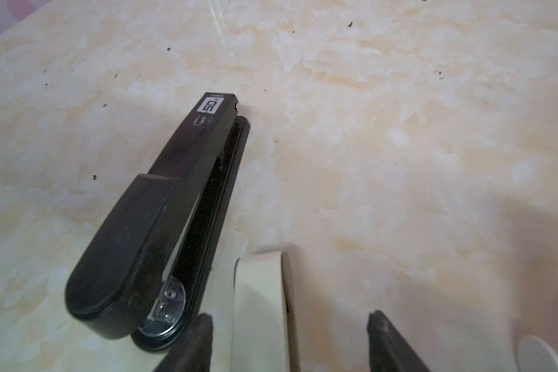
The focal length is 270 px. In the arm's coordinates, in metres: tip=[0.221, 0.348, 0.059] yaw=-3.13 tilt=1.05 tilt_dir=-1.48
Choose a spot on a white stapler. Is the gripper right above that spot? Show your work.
White stapler: at (263, 328)
Spot straight below the gripper: (300, 337)
Gap right in the image: about -0.012 m
Gap up in the image: about 0.002 m
Image right, in the arm's axes = (cos(yaw), sin(yaw)) = (cos(-3.13), sin(-3.13)) = (-1.000, -0.012)
Image up, in the arm's axes = (-sin(yaw), cos(yaw)) = (0.012, -1.000)
Move = gap right * image right + gap up * image up = -0.012 * (-1.000, -0.012) + 0.002 * (0.012, -1.000) = (0.012, -0.002) m
New position = tip + move = (0.221, 0.348) + (0.012, -0.002) = (0.233, 0.346) m
Length of the move = sqrt(0.012^2 + (-0.002)^2) = 0.012 m
Lined up (within 0.02 m)? 0.012 < 0.02, so yes
